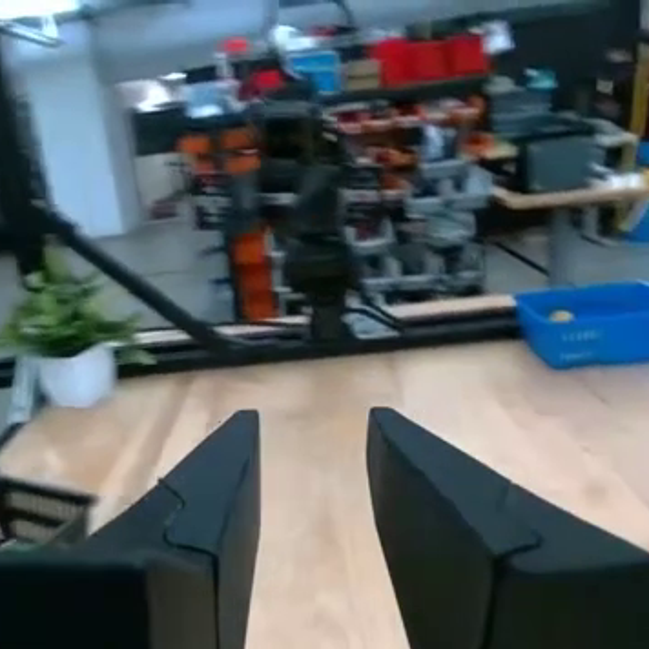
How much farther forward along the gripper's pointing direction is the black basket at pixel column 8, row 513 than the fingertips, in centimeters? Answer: 28.2
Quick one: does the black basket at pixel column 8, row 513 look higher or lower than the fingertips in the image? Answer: lower
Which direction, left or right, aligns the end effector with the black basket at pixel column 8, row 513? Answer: left
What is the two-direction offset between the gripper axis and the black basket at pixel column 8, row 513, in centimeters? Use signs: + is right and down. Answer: [-20.2, 23.8]
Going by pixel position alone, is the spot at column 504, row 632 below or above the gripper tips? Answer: below
